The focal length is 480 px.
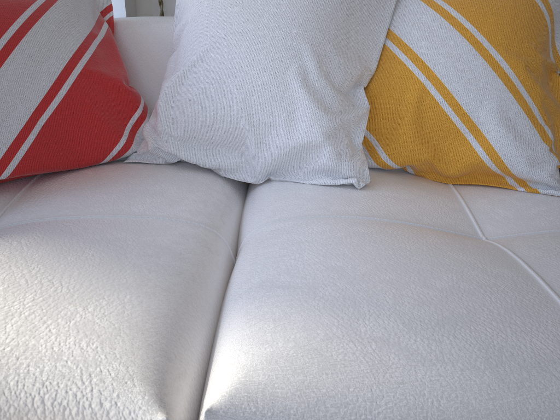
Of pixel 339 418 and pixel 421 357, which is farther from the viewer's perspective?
pixel 421 357

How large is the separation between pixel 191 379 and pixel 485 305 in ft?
1.12

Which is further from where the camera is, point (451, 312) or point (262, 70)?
point (262, 70)

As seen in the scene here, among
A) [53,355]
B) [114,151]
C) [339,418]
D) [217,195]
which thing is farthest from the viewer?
[114,151]

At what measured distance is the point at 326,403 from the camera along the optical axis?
17.7 inches

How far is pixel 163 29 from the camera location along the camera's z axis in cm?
119

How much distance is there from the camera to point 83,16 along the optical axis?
1.04m

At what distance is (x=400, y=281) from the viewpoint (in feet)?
1.94

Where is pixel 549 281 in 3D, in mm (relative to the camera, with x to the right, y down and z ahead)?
(348, 92, 625)

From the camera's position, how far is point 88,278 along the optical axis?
0.59 m

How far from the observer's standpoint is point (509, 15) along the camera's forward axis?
929 millimetres

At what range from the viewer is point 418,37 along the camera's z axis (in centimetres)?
96

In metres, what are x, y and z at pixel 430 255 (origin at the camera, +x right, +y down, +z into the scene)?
(0.21, 0.06, 0.66)

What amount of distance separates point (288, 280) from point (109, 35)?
79 cm

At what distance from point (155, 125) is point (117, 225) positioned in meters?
0.33

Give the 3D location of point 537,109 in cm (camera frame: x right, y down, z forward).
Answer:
(48, -19, 90)

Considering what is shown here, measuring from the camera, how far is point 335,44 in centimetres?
94

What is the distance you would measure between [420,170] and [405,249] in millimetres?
352

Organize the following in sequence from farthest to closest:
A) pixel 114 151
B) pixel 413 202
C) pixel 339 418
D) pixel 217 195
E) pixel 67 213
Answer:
pixel 114 151, pixel 217 195, pixel 413 202, pixel 67 213, pixel 339 418

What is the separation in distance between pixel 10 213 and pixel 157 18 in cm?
65

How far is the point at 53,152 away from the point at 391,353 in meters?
0.76

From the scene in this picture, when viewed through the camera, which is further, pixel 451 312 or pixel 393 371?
pixel 451 312

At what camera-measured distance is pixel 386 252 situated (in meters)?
0.66
